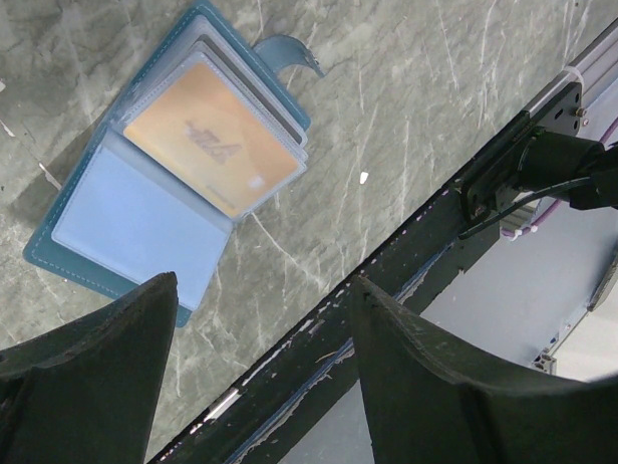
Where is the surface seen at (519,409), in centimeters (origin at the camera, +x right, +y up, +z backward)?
(2.2, -1.9, -4.7)

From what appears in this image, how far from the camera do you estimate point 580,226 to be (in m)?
0.67

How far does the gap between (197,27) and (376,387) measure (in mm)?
184

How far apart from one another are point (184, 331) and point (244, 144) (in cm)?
13.9

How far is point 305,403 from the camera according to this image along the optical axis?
1.314 ft

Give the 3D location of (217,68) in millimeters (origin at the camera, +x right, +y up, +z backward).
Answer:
(-44, 78, -204)

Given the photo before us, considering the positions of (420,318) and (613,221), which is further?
(613,221)

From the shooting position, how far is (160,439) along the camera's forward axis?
31.4 cm

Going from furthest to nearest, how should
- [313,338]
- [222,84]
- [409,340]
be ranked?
[313,338]
[222,84]
[409,340]

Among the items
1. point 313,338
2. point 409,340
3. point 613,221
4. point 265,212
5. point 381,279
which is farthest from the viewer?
point 613,221

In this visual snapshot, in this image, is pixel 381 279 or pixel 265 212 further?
pixel 381 279

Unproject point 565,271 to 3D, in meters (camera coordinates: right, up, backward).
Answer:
(0.402, -0.062, -0.707)

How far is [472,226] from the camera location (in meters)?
0.45

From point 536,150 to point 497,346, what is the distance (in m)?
0.33

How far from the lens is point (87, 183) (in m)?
0.20

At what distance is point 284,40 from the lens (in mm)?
241

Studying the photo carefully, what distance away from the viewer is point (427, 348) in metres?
0.09

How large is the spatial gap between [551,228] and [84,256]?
0.59m

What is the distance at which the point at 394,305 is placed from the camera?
0.11 m

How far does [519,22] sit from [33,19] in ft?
1.27

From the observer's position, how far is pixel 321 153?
12.16 inches

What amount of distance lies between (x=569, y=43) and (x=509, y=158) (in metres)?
0.14

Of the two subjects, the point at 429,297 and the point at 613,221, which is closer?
the point at 429,297
